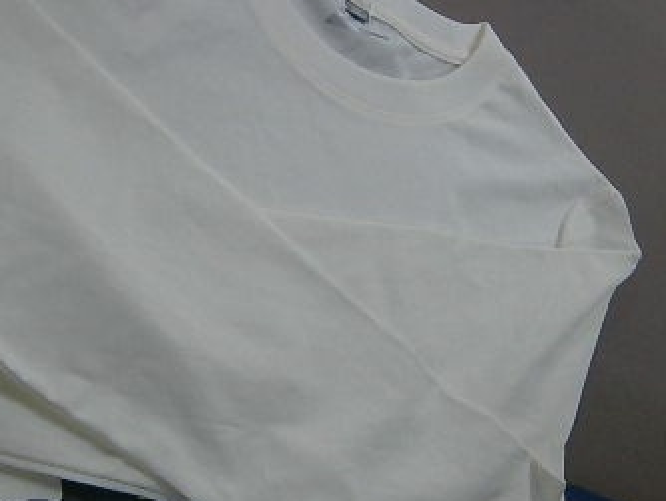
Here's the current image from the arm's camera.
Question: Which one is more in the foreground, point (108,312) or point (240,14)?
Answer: Closer: point (108,312)

